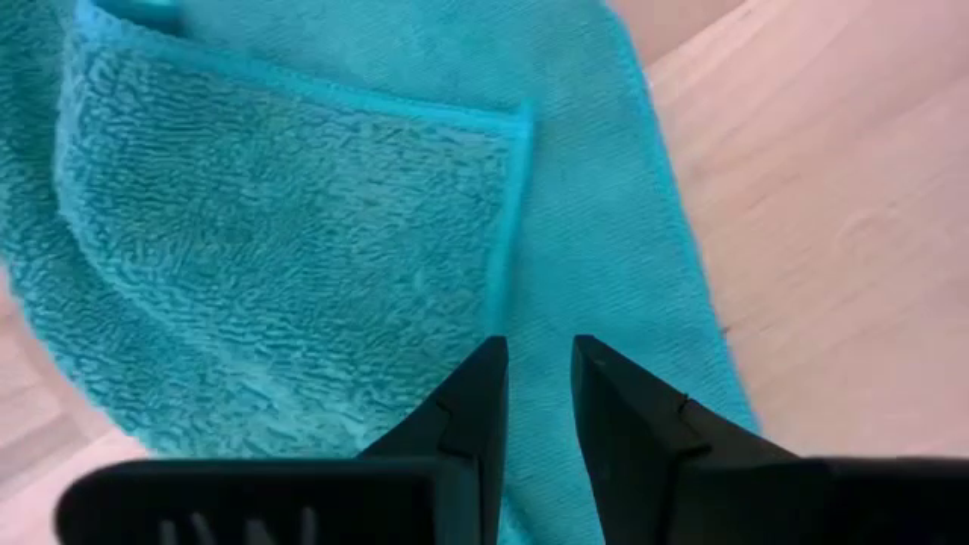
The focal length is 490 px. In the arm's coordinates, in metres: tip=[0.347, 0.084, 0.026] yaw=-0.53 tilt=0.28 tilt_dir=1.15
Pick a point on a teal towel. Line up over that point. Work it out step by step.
Teal towel: pixel (330, 186)
Going straight down, the gripper lands at: (528, 338)
Gap right in the picture ≈ -0.053 m
Gap up in the picture ≈ 0.043 m
Picture right, in the arm's axes = (cos(yaw), sin(yaw)) = (cos(-0.53), sin(-0.53)) = (0.863, -0.506)
Picture up, in the arm's axes = (-sin(yaw), cos(yaw)) = (0.506, 0.863)
Move = gap right × picture right + gap up × picture up = -0.053 × (0.863, -0.506) + 0.043 × (0.506, 0.863) = (-0.024, 0.064) m
New position = tip + move = (0.347, 0.084) + (-0.024, 0.064) = (0.323, 0.148) m
Length of the move = √((-0.024)² + 0.064²) = 0.068 m
Already lined up (within 0.02 m)? 0.068 ≥ 0.02, so no
